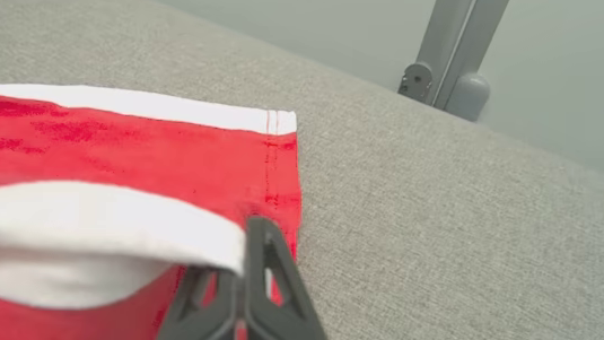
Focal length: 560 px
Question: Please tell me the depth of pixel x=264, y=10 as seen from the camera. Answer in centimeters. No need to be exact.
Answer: It's roughly 70 cm from the lens.

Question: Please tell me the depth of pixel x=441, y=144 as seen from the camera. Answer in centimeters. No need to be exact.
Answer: It's roughly 35 cm from the lens.

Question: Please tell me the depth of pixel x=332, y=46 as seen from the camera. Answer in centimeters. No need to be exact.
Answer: It's roughly 68 cm from the lens.

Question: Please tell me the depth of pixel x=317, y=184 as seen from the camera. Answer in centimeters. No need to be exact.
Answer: It's roughly 30 cm from the lens.

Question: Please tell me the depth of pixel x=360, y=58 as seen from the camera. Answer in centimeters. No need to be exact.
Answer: It's roughly 67 cm from the lens.

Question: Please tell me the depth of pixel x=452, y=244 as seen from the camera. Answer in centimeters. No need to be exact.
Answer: It's roughly 28 cm from the lens.

